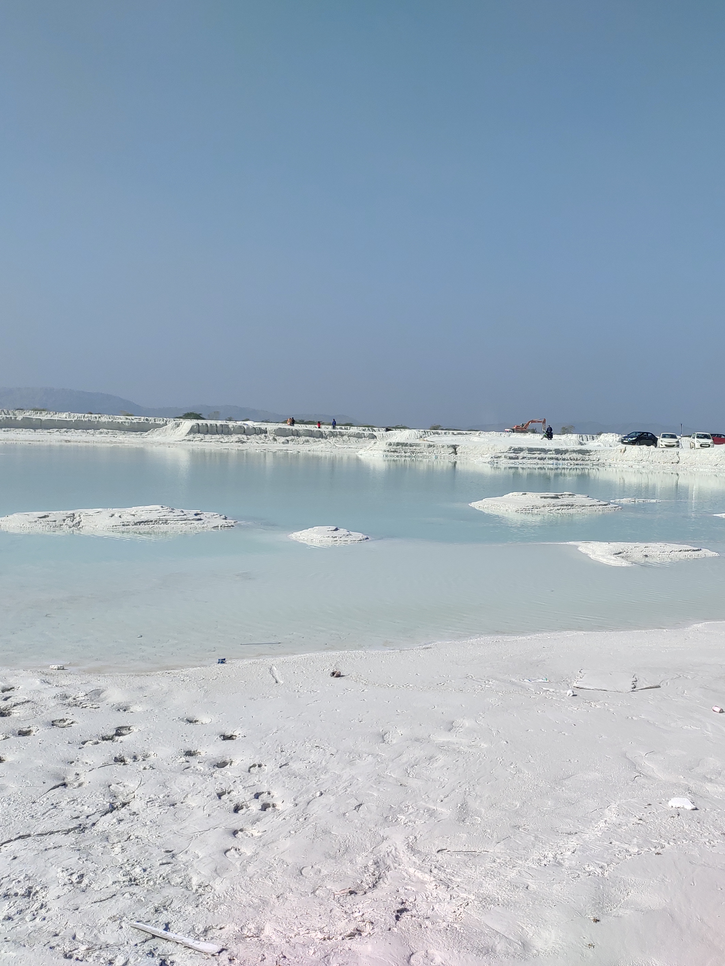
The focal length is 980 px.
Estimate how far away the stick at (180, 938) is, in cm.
343.6
